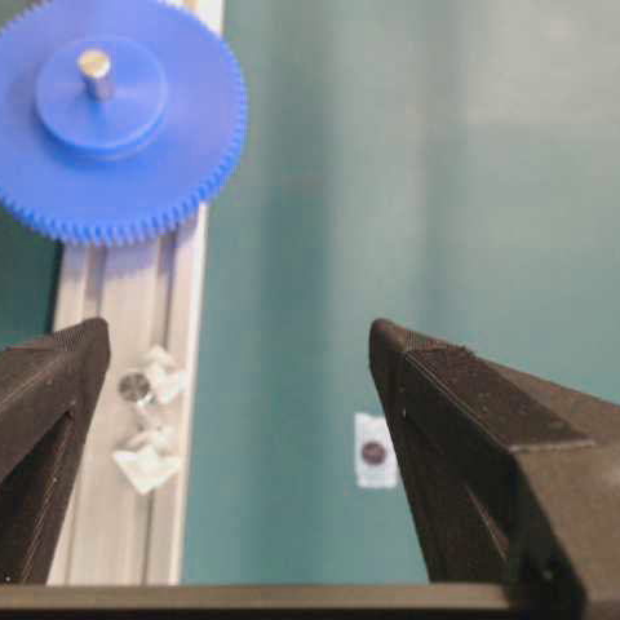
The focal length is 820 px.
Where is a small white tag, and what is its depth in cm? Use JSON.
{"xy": [377, 472], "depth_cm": 35.0}
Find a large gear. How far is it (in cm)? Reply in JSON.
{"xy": [110, 171], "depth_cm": 33.4}
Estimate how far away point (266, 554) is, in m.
0.334
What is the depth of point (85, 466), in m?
0.331
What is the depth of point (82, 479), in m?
0.329
